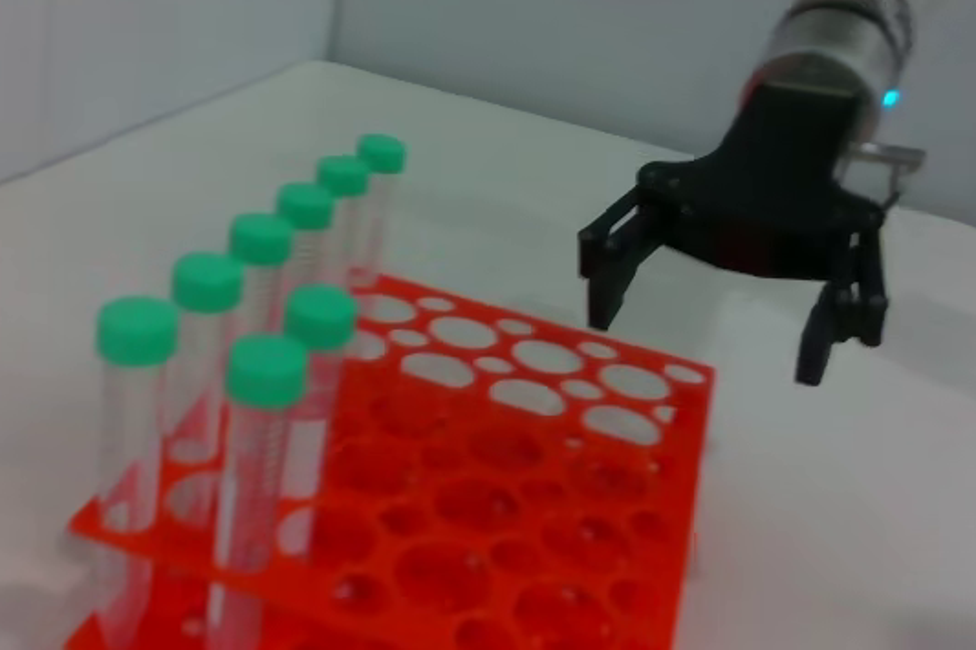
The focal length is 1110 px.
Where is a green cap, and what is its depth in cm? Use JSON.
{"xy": [266, 365], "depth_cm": 28.6}
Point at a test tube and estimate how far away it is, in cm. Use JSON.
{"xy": [140, 325], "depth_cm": 29.5}
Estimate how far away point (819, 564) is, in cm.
44.9
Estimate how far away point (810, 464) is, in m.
0.516
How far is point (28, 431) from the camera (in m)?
0.433
